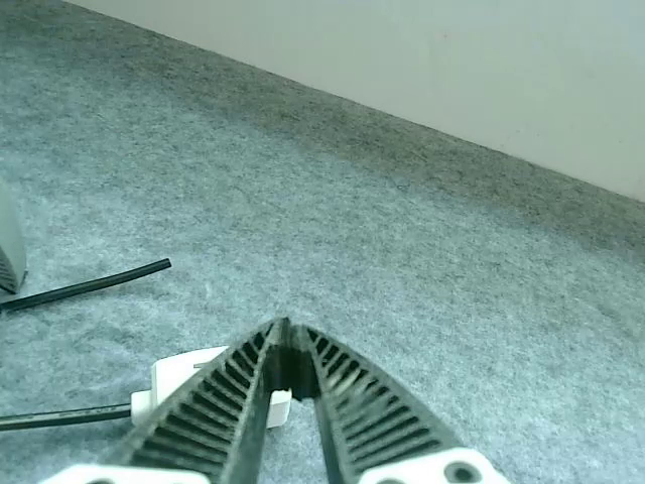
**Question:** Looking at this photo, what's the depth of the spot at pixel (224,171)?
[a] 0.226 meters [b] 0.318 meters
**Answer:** b

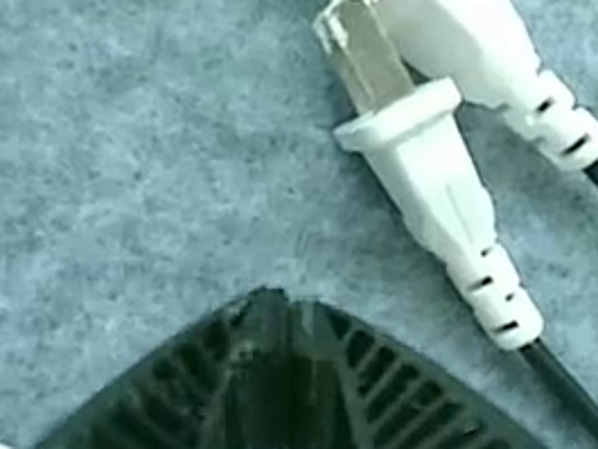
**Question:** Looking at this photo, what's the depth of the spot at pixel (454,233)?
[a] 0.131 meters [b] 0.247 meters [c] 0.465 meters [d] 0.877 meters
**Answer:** a

